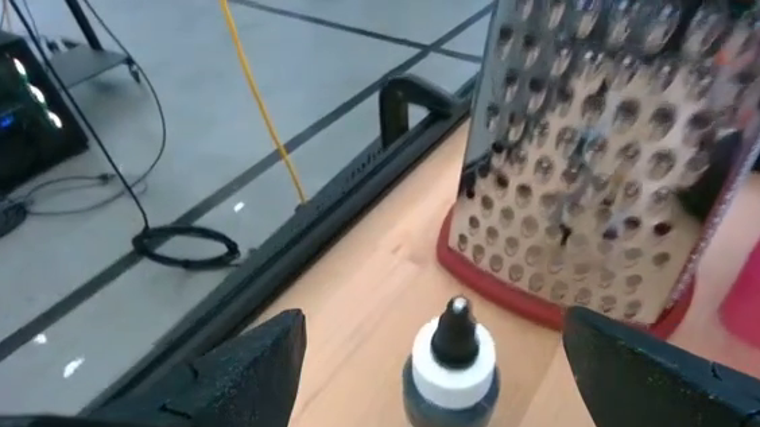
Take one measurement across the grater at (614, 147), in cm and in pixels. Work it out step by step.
Actual span ≈ 11.8 cm
Opposite edges: (471, 114), (744, 178)
Span in pixels = √((744 − 471)² + (178 − 114)²) = 280 px
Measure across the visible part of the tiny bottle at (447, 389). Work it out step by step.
Actual span ≈ 3.3 cm
Opposite edges: (403, 389), (499, 389)
Span in pixels = 499 − 403 = 96 px
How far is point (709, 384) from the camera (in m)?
0.07
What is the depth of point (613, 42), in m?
0.16
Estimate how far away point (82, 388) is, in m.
1.14
